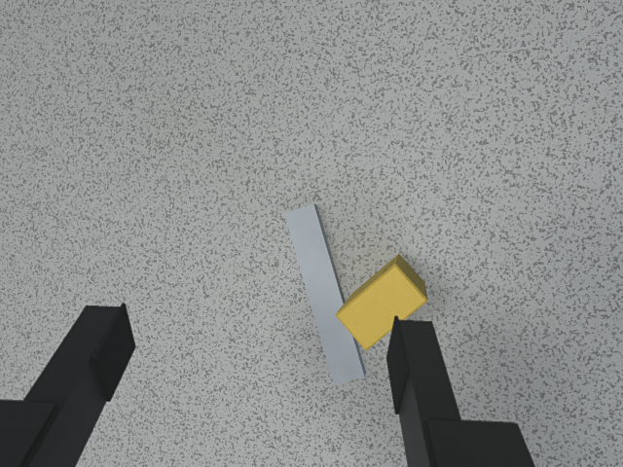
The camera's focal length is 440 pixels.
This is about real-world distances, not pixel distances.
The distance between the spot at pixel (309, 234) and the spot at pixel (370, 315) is 6 centimetres.
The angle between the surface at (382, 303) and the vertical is 90 deg.
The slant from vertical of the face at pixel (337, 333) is 90 deg.
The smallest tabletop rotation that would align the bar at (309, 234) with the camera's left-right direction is 73 deg.
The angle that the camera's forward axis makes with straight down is 13 deg.
